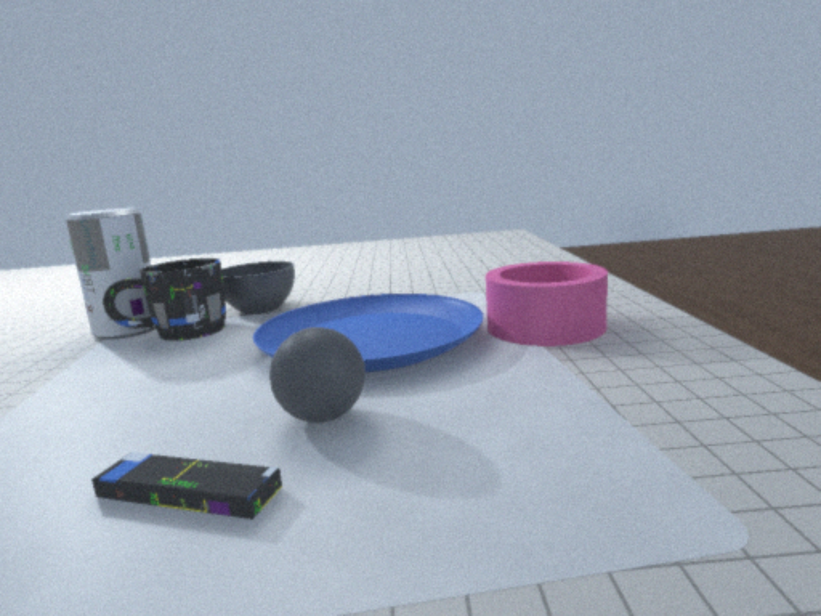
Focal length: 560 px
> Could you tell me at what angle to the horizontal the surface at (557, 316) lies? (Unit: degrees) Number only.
90
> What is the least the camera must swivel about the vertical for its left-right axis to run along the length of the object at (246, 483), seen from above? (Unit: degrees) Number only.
17
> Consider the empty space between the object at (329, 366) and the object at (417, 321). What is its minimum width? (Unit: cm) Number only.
2.1
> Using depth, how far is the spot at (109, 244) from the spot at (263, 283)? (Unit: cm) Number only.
14.5
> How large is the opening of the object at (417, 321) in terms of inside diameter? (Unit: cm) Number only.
19.0
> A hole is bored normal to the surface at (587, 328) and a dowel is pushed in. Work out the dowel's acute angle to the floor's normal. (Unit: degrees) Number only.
90
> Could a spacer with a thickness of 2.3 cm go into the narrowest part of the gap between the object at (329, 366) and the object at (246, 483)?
yes
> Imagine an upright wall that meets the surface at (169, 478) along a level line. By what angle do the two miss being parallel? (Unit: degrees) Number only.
89
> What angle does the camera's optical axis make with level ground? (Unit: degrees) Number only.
15
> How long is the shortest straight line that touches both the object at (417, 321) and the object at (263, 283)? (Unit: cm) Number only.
5.9
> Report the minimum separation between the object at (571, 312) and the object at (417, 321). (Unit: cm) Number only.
0.5
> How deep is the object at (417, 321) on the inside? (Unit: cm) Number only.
1.5
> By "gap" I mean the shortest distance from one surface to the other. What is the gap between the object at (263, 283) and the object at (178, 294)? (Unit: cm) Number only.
0.6
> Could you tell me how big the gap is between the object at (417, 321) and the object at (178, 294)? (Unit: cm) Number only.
6.6
